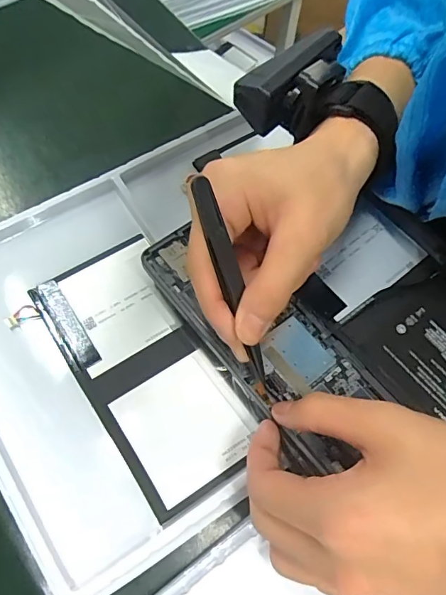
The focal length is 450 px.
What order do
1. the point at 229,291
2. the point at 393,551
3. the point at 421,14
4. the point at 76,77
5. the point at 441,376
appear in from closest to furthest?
the point at 393,551, the point at 229,291, the point at 441,376, the point at 421,14, the point at 76,77

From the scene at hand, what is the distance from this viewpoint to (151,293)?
310mm

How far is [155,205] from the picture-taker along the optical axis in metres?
0.343

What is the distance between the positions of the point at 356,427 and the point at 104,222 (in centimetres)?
22.8

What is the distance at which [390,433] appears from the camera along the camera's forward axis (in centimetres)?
19.5

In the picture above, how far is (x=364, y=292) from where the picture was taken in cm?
29.0

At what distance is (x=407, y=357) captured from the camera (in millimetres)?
273

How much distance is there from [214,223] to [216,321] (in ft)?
0.159

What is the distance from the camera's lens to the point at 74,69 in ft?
1.660

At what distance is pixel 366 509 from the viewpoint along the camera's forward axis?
17.4 centimetres

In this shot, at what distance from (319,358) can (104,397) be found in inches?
5.36

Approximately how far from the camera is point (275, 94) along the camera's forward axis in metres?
0.272

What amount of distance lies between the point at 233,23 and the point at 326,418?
0.763 metres

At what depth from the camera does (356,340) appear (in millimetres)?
276

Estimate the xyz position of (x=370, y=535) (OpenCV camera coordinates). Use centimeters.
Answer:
(5.7, 9.2, 17.2)

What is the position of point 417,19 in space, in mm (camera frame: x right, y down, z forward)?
(123, -175, 301)

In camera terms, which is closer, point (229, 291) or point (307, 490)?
point (307, 490)

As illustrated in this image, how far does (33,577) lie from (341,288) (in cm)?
25.3

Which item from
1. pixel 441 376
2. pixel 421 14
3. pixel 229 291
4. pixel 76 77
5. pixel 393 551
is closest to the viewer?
pixel 393 551

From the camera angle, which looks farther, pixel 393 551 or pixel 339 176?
pixel 339 176

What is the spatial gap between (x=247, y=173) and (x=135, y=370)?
143 millimetres

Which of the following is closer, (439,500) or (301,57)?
(439,500)

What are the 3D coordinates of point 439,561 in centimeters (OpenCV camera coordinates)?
(8.4, 10.2, 17.1)
